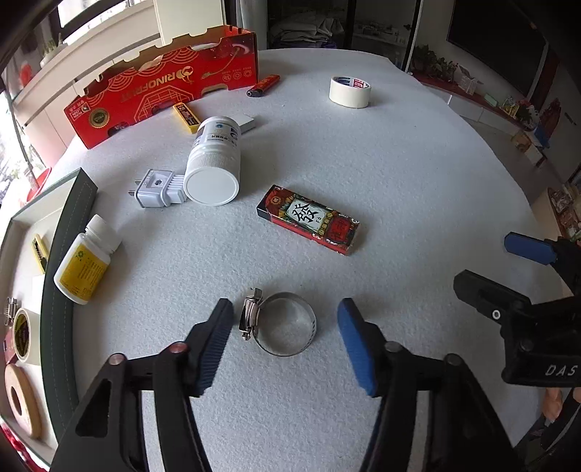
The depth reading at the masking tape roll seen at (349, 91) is 21 centimetres.
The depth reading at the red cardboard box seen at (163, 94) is 22 centimetres.
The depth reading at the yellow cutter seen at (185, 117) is 21 centimetres.
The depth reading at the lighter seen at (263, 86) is 24 centimetres.
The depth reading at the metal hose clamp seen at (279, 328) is 12 centimetres.
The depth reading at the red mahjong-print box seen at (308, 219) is 14 centimetres.
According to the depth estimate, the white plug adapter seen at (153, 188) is 15 centimetres from the camera.
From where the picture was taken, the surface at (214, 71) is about 22 centimetres away.
